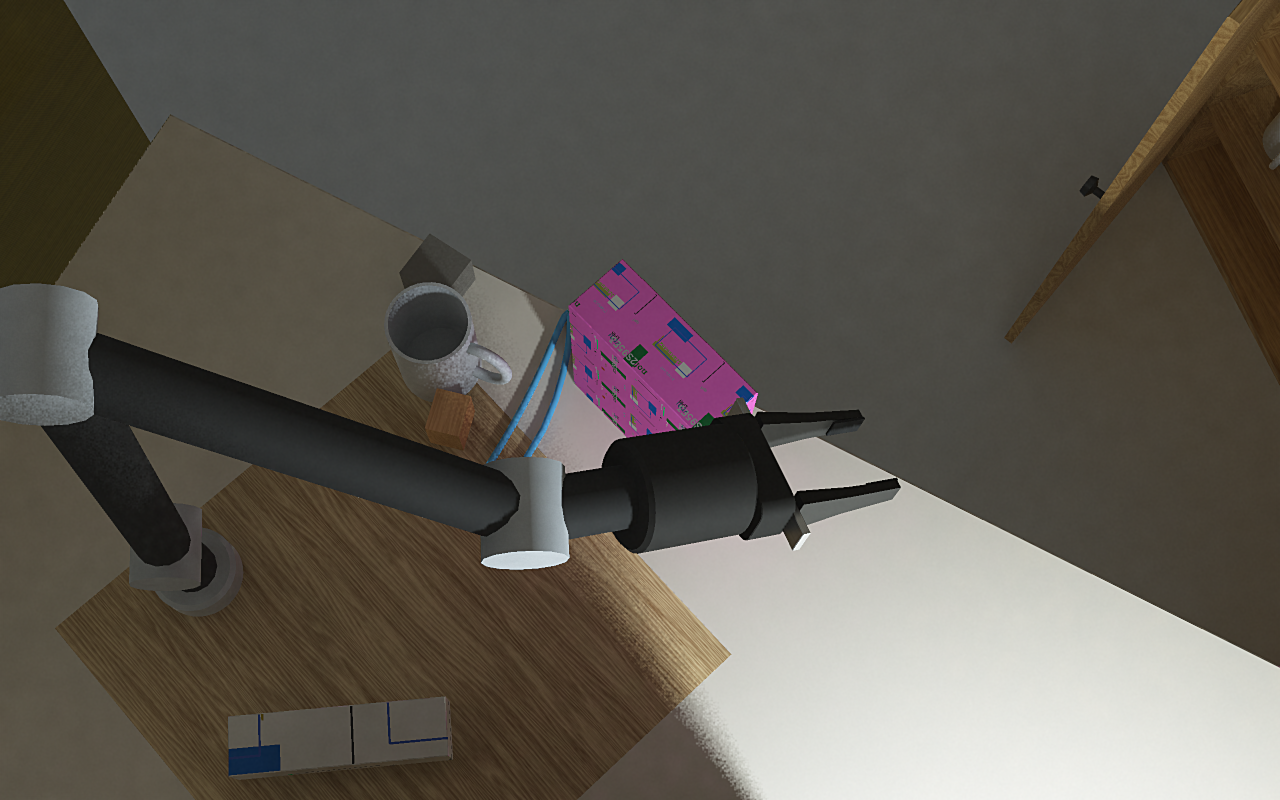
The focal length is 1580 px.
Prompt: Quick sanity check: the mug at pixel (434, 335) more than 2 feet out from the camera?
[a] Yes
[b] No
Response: a

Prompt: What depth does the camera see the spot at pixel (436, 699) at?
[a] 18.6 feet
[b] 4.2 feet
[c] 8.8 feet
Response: b

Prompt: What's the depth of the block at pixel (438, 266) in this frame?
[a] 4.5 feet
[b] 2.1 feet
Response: a

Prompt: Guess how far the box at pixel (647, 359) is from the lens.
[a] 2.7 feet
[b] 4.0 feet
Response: b

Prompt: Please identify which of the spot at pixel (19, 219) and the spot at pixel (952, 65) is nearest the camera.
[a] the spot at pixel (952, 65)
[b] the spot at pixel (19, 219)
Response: b

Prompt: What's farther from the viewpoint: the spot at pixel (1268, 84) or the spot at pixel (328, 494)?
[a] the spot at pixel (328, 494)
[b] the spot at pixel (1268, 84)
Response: b

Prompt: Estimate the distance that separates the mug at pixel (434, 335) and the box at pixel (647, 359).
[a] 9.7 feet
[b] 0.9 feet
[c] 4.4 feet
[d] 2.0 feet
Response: b

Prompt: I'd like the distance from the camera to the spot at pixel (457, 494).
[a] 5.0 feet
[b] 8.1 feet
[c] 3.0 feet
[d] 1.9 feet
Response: c

